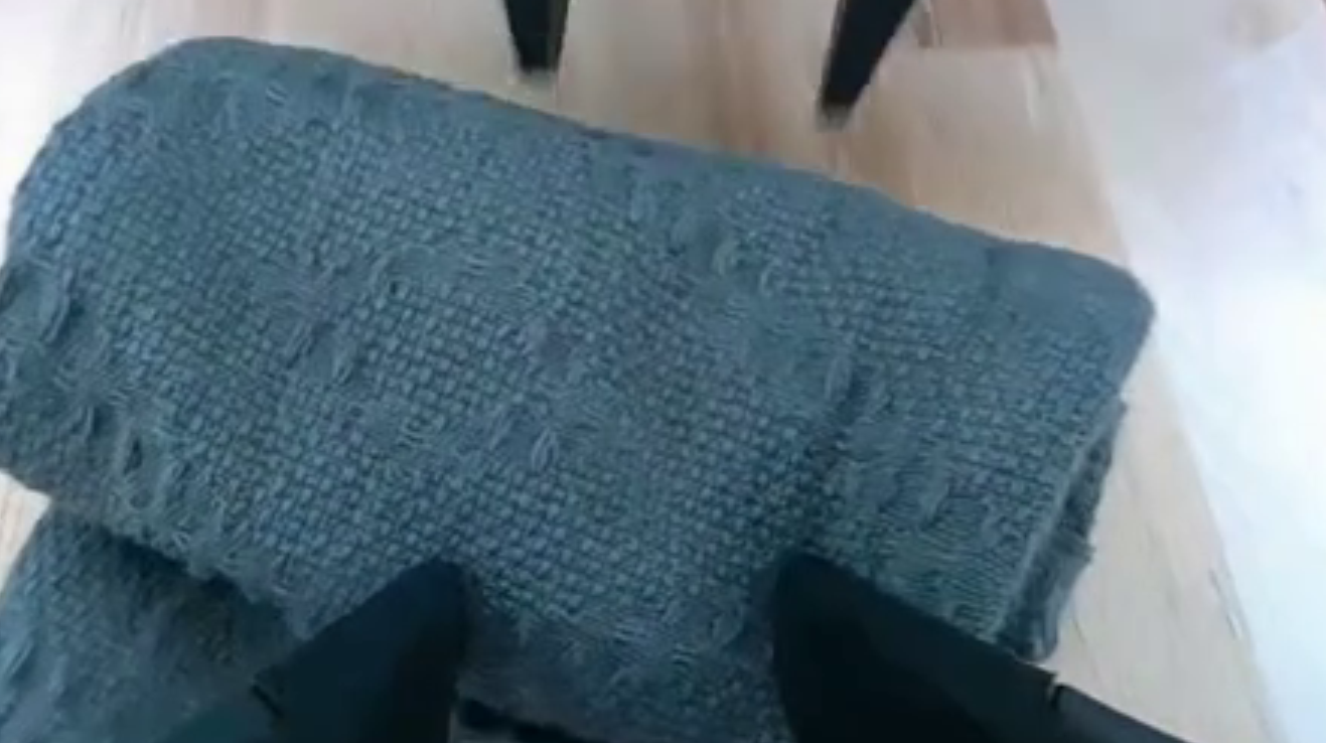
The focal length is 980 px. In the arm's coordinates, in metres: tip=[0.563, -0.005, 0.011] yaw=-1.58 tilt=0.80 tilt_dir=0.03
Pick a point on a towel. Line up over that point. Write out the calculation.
Towel: at (563, 406)
Where the gripper would land: (630, 615)
Offset right in the image ~ -0.007 m
Offset up in the image ~ 0.022 m
Image right, in the arm's axes = (cos(yaw), sin(yaw)) = (cos(-1.58), sin(-1.58)) = (-0.009, -1.000)
Image up, in the arm's axes = (-sin(yaw), cos(yaw)) = (1.000, -0.009)
Move = offset right * image right + offset up * image up = -0.007 * (-0.009, -1.000) + 0.022 * (1.000, -0.009) = (0.022, 0.007) m
New position = tip + move = (0.563, -0.005) + (0.022, 0.007) = (0.585, 0.002) m
Distance to move = sqrt(0.022**2 + 0.007**2) = 0.023 m
Lined up before moving (within 0.02 m)? 0.023 >= 0.02, so no
